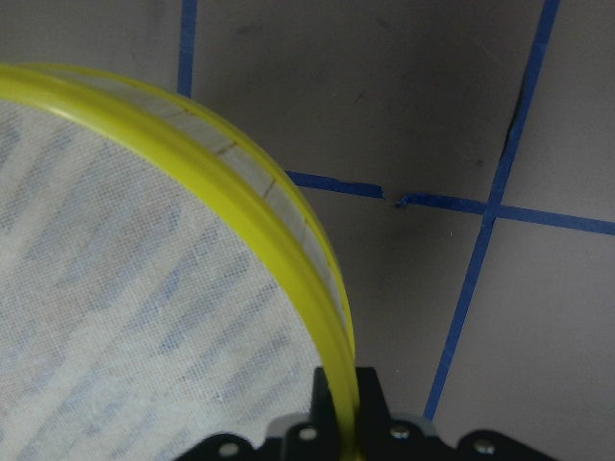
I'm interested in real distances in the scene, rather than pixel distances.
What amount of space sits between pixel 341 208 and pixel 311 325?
0.23 m

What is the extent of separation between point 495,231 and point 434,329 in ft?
0.31

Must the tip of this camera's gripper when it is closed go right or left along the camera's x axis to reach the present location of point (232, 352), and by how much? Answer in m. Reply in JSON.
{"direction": "left", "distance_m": 0.041}

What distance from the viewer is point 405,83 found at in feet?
1.02

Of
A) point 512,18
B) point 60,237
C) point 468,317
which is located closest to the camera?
point 60,237

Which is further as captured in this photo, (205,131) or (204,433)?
(204,433)

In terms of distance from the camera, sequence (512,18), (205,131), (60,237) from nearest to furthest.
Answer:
(205,131)
(60,237)
(512,18)

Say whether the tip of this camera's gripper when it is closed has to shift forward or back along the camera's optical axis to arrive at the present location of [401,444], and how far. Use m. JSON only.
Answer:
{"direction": "back", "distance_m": 0.052}

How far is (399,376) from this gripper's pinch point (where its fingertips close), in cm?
24.6

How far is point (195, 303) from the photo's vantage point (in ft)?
0.53

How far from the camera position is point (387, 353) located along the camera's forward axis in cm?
38.0

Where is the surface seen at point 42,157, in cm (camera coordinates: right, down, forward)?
(-8.5, -2.2, 13.9)

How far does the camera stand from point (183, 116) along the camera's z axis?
0.12 m

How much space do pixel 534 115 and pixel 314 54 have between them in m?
0.16

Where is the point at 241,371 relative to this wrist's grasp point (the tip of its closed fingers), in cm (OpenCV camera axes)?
(-3.8, -0.6, 0.8)

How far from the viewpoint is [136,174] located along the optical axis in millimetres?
140

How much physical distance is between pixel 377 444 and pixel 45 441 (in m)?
0.16

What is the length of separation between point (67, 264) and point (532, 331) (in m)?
0.35

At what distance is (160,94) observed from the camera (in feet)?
0.45

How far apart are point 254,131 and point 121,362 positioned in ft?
0.64

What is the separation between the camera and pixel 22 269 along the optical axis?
16.1cm

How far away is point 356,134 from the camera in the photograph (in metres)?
0.32

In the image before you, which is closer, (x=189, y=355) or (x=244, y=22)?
(x=189, y=355)

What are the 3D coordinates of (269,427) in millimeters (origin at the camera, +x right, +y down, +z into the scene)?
(-17, 76, 167)

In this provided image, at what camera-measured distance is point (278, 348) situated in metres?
0.16

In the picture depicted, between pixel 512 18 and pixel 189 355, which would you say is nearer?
pixel 189 355

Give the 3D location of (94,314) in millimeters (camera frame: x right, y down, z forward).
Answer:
(-83, 33, 168)
